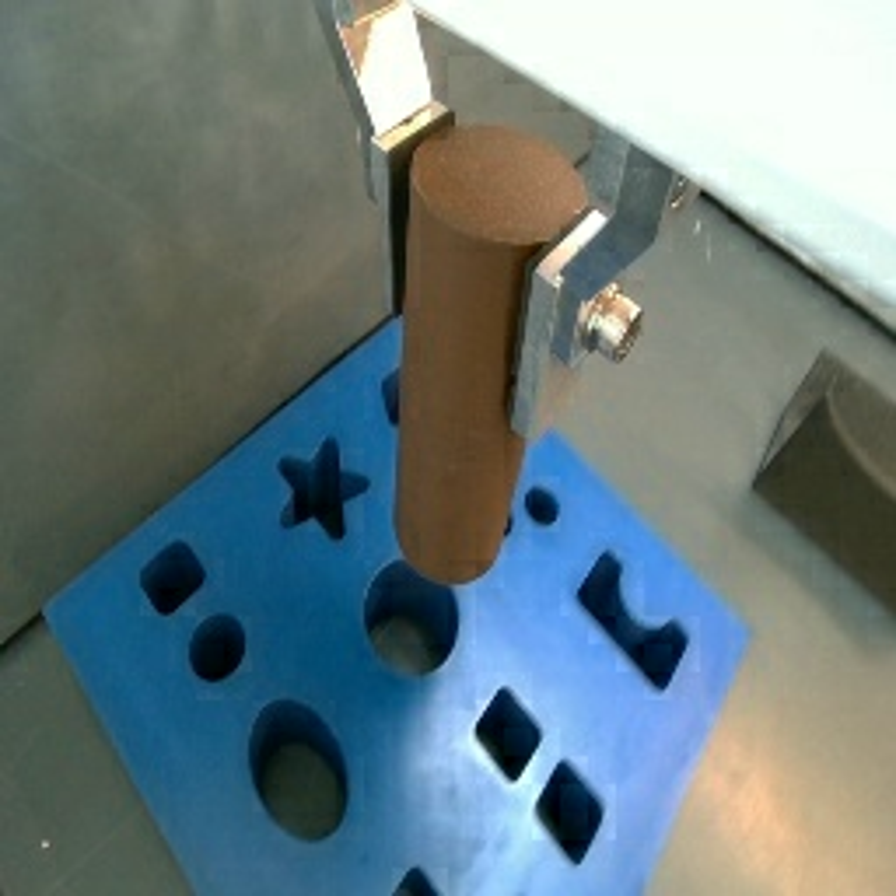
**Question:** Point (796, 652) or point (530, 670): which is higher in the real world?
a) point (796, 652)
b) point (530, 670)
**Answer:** b

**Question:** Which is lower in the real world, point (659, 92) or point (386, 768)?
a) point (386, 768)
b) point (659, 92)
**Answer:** a

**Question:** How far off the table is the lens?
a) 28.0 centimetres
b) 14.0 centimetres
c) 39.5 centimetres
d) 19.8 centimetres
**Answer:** a

